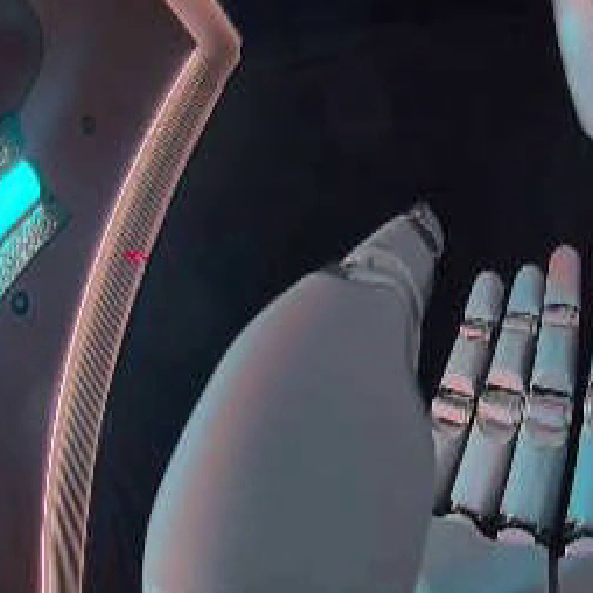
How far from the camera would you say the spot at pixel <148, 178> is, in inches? 51 in
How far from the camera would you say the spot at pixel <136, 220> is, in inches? 50 in
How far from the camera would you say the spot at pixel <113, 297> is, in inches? 48 in
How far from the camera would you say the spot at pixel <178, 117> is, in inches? 53 in
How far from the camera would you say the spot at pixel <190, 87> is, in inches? 54 in
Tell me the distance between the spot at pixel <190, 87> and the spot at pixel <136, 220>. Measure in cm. 55 cm
